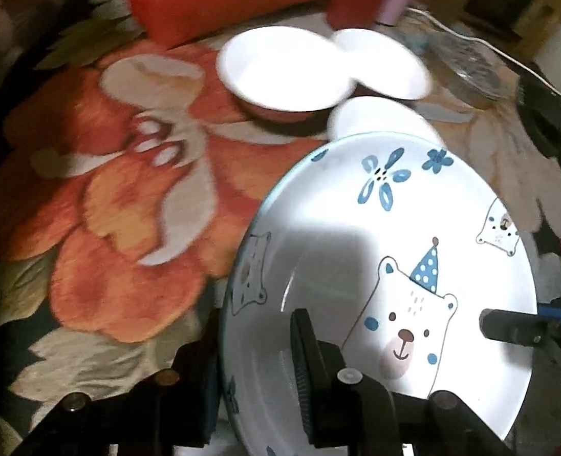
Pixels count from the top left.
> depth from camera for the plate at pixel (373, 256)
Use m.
0.155 m.
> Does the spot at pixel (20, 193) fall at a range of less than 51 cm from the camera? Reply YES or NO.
YES.
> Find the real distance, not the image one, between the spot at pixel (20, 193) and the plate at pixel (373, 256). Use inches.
11.1 in.
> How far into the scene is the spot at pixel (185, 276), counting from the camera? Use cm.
21.5 cm.
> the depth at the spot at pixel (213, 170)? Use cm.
24.8 cm.
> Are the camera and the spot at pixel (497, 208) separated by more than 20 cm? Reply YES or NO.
NO.
